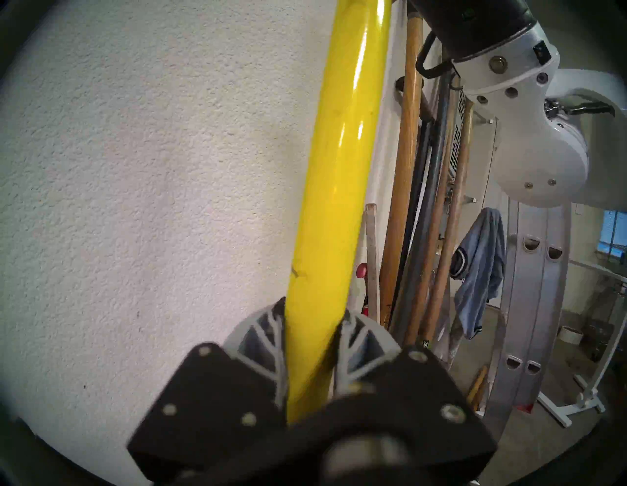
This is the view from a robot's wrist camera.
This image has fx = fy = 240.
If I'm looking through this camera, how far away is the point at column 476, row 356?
Along the camera's viewing axis, the point at column 476, row 356 is 131.4 centimeters out.

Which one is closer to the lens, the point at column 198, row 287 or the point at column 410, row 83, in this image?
Of the point at column 198, row 287 and the point at column 410, row 83, the lower depth value goes to the point at column 198, row 287.

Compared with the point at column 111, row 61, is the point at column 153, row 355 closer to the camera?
no

